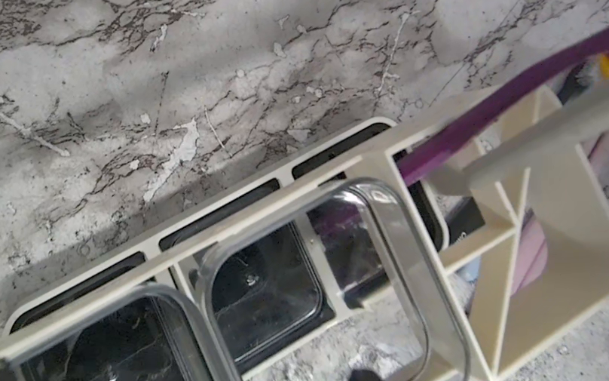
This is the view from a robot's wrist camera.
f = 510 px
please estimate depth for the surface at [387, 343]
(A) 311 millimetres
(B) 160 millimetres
A
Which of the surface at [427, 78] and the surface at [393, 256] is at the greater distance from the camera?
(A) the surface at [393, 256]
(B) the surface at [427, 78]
B
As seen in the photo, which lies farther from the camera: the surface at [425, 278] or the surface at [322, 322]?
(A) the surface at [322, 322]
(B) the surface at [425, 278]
A
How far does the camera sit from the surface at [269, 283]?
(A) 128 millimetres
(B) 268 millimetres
B
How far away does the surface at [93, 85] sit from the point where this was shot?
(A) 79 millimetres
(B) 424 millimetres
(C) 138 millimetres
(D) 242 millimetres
D
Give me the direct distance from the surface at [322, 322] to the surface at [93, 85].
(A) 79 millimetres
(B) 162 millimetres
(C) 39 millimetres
B
